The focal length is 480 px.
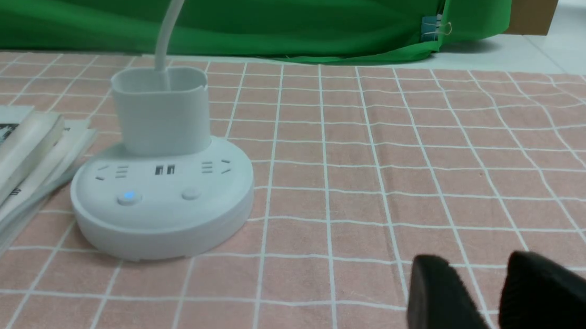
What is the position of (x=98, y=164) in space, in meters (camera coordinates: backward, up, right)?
(-0.369, 0.000, -0.150)

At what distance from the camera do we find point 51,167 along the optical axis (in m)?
0.405

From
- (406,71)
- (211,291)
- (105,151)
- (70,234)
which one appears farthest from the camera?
(406,71)

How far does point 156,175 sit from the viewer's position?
360 millimetres

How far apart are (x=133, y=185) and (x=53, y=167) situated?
0.104 m

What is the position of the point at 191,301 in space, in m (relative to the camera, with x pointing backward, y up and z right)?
(-0.302, -0.087, -0.064)

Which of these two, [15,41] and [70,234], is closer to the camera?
[70,234]

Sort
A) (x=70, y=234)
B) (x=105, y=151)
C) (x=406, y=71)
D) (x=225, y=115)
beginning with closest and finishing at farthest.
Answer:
(x=70, y=234)
(x=105, y=151)
(x=225, y=115)
(x=406, y=71)

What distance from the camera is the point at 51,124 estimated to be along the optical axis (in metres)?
0.418

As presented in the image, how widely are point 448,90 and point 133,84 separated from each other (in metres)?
0.369

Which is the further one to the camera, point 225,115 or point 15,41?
point 15,41

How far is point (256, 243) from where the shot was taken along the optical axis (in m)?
0.346

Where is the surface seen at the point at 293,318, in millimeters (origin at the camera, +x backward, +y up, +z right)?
(-295, -95, 0)

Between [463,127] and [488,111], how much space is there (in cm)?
5.5

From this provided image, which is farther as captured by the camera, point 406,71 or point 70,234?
point 406,71

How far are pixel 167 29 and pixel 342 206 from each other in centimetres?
19.4

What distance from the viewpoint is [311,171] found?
0.423 metres

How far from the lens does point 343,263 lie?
1.098 ft

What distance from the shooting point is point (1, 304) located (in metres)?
0.293

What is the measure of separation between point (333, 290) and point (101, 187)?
0.180 m

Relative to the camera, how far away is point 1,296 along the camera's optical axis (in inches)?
11.75

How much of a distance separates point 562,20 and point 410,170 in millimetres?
576

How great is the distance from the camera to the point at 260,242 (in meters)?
0.347
